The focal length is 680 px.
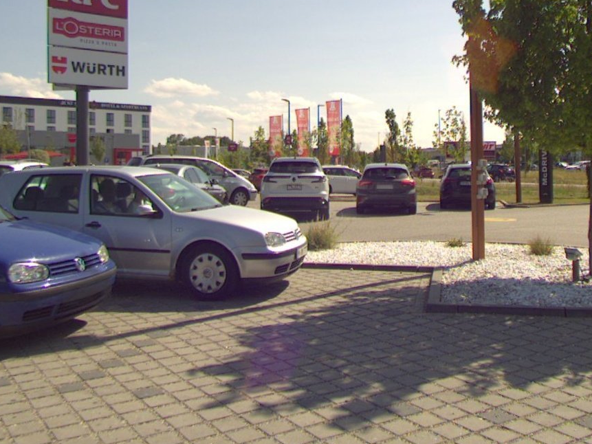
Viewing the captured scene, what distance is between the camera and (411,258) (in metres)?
9.85

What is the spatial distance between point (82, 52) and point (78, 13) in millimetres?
3719

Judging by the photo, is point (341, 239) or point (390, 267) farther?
point (341, 239)

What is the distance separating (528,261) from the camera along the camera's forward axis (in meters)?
9.14

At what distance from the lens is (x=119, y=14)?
68523 mm

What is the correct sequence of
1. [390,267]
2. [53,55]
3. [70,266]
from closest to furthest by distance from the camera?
[70,266] → [390,267] → [53,55]

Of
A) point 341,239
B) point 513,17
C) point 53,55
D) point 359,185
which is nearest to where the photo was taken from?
point 513,17

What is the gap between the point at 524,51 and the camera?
24.5ft

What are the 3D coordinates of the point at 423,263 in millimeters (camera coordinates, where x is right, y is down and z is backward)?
(1734, 537, -9278)

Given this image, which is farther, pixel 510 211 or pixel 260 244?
pixel 510 211

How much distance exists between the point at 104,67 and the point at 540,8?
6536cm

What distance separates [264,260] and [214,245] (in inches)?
21.8

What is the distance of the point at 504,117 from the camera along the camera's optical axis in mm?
7996

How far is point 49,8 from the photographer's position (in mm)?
64322

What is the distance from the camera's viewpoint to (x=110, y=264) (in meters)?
6.42

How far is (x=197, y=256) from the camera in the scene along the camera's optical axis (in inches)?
293

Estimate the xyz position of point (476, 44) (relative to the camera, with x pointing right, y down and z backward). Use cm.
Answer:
(233, -220, -854)

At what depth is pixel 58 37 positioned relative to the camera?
65041 mm

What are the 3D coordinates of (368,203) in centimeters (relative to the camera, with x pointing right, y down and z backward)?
(210, -54, -1957)

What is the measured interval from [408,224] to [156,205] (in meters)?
8.16

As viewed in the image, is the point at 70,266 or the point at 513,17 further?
the point at 513,17

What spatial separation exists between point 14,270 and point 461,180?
1731 centimetres

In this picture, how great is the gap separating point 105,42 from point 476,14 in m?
65.2
